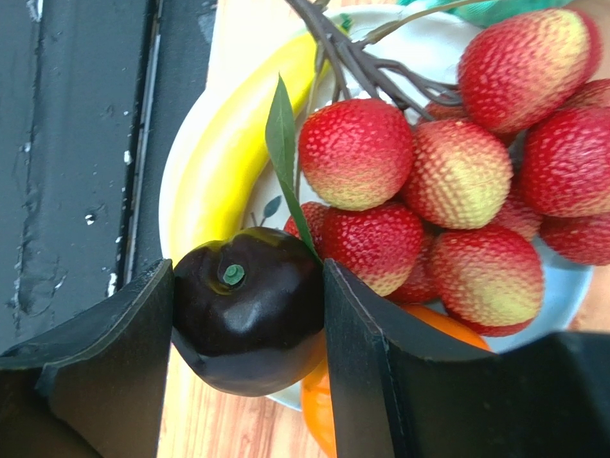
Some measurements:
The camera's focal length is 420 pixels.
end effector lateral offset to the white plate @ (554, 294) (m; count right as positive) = 0.148
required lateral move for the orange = right
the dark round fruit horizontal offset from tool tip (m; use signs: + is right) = 0.002
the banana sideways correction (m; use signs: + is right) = -0.009
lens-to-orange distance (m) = 0.176
